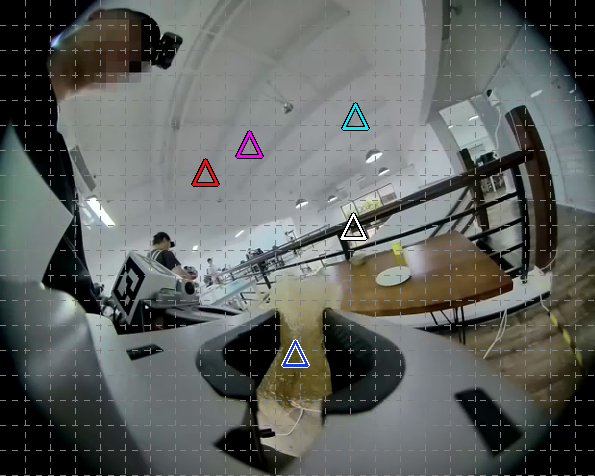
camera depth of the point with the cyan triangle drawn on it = 3.11 m
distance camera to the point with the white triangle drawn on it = 1.08 m
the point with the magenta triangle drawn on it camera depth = 3.02 m
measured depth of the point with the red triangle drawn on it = 3.15 m
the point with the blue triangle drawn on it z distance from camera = 0.10 m
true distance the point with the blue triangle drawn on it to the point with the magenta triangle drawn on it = 4.04 m
